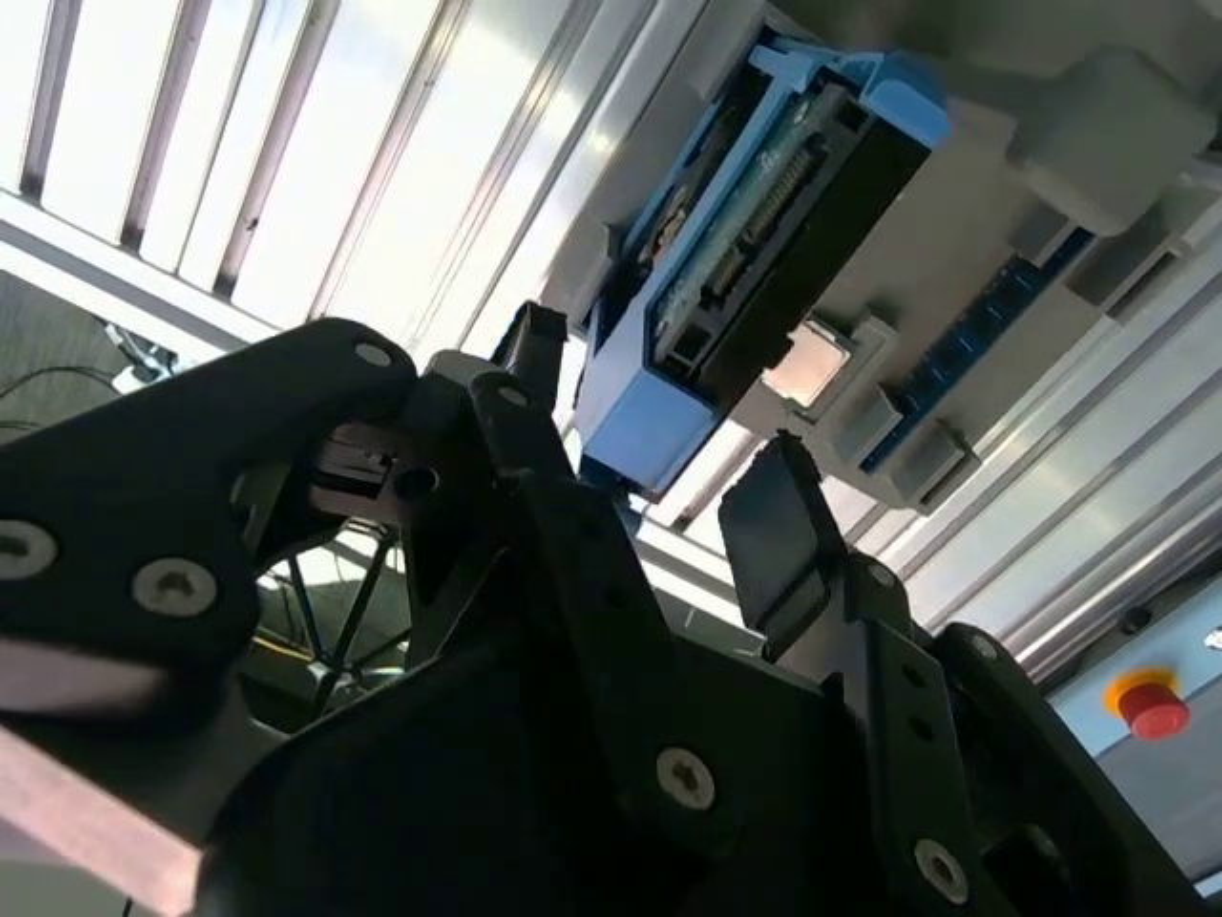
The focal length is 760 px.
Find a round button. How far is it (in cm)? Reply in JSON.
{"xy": [1156, 715], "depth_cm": 38.1}
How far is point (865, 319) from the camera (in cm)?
31.4
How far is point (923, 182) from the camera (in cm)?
29.0
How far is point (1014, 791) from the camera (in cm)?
9.8
